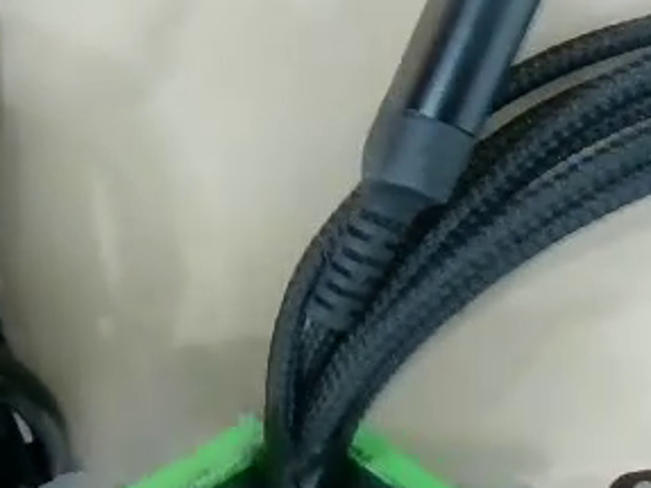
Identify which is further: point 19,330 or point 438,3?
point 19,330

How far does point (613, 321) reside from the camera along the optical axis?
5.30 inches

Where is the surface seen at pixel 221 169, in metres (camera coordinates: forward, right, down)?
(0.121, -0.015, -0.011)

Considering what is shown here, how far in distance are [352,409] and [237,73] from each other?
50mm

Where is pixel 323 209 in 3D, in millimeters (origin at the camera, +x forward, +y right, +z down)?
(124, 0, -5)

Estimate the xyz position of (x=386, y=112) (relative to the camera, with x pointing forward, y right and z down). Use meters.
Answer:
(0.099, 0.007, -0.016)

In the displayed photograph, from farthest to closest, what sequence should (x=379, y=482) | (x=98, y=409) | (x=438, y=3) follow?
(x=98, y=409)
(x=379, y=482)
(x=438, y=3)

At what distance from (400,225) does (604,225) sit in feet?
0.137

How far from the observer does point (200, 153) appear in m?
0.120

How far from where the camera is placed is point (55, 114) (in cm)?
11.7

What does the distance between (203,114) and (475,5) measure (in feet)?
0.147

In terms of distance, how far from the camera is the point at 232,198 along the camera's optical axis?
12.3cm

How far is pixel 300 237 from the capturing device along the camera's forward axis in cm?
12.6

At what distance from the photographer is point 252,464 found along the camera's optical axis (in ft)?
0.400

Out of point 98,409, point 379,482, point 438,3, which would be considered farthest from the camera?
point 98,409

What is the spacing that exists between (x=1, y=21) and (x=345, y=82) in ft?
0.168

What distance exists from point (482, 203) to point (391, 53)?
0.084 feet

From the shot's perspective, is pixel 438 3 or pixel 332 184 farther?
pixel 332 184

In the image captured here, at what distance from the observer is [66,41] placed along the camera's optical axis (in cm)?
11.2

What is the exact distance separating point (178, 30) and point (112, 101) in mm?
14

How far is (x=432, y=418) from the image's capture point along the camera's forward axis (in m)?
0.142

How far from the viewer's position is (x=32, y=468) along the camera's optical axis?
13.3 cm

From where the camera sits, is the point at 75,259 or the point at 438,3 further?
the point at 75,259
